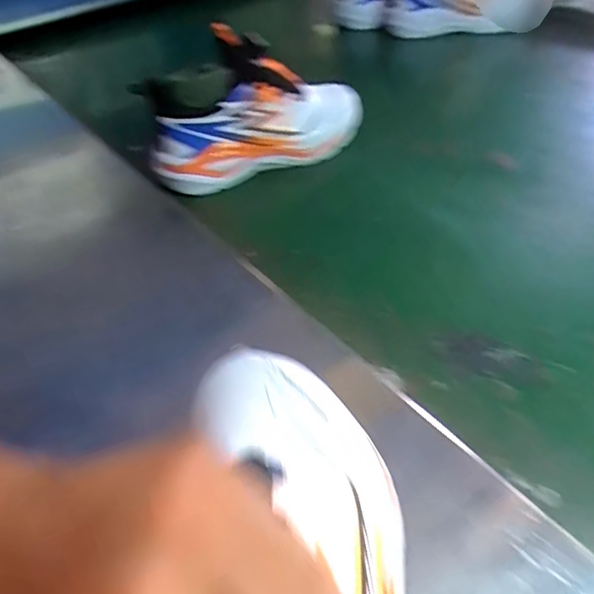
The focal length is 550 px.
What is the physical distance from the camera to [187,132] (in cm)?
55.0

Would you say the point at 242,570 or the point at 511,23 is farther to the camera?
the point at 511,23

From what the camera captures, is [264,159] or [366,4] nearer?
[264,159]

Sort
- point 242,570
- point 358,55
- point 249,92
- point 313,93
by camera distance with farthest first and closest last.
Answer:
point 358,55
point 313,93
point 249,92
point 242,570

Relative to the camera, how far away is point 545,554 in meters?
0.286

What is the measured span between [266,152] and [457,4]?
0.578 m

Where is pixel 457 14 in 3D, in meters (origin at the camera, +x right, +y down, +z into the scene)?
(0.284, -0.500, 0.965)

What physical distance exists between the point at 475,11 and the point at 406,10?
0.549ft

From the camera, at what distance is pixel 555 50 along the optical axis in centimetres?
102.4

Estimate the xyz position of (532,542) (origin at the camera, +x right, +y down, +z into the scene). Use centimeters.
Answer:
(12.5, 13.0, 28.9)

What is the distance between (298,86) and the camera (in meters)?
0.623

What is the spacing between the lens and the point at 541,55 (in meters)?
1.023

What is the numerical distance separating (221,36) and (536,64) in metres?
0.730

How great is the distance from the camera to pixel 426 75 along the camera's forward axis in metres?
0.971

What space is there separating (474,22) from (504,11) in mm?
67

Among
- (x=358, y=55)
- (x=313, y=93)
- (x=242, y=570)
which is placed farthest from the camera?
(x=358, y=55)

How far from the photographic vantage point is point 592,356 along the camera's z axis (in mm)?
430

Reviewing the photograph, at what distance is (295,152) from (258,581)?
0.538 metres

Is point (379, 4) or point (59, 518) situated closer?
point (59, 518)

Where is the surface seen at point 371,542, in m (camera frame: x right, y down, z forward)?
(0.031, 0.101, 0.225)

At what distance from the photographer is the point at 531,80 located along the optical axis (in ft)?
3.336

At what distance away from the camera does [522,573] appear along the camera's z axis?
0.280 m

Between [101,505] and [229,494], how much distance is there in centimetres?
3.5
